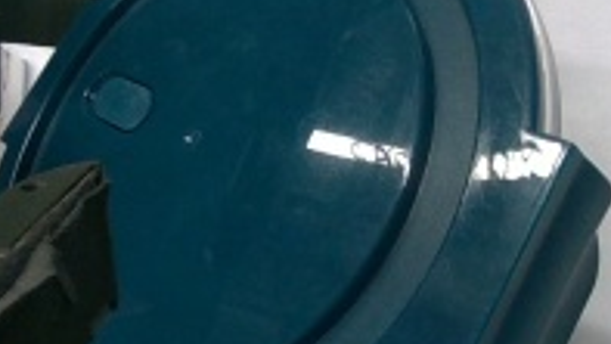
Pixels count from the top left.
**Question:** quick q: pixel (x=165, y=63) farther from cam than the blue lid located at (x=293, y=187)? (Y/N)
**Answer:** Y

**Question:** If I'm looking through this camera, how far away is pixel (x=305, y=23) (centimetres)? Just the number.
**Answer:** 14.4

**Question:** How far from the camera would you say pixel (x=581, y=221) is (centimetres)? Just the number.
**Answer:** 10.5

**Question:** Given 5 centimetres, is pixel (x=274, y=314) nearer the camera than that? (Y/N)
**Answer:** N

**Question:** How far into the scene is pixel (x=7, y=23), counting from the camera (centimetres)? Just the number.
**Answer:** 22.0

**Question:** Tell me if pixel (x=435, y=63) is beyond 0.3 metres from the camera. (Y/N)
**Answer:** N

